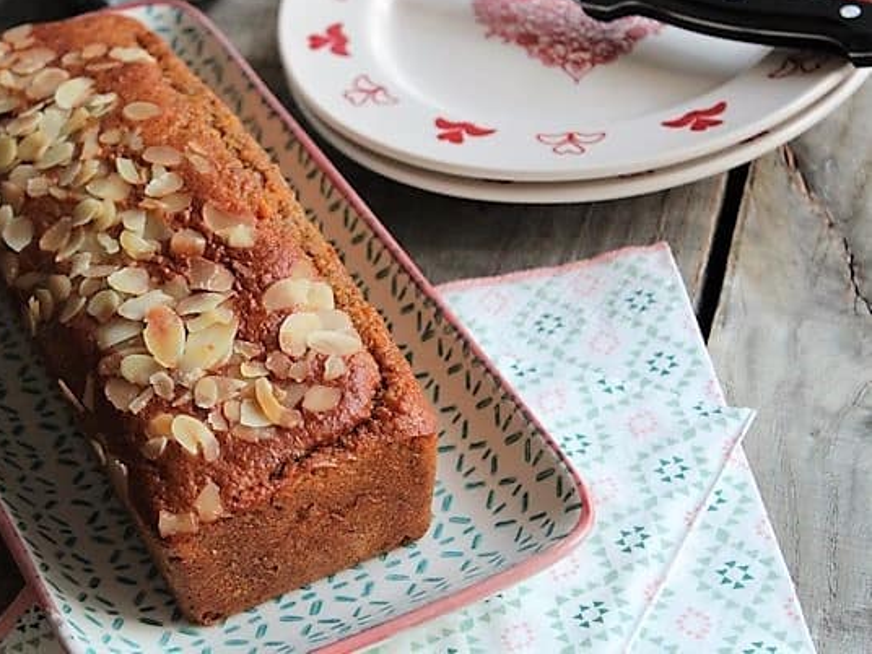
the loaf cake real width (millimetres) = 93
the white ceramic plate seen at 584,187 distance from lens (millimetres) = 812
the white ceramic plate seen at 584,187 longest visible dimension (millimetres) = 192
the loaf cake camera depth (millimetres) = 714
